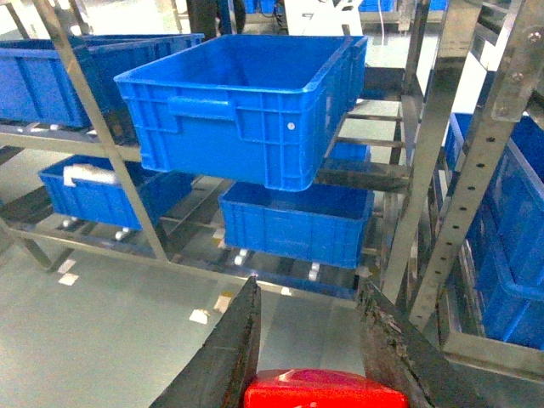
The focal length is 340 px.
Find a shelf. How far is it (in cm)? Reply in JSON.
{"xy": [102, 127], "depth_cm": 74.8}
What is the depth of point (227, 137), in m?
0.54
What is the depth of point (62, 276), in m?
1.38
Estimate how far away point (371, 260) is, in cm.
112.9
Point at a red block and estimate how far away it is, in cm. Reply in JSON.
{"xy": [325, 388], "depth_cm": 6.8}
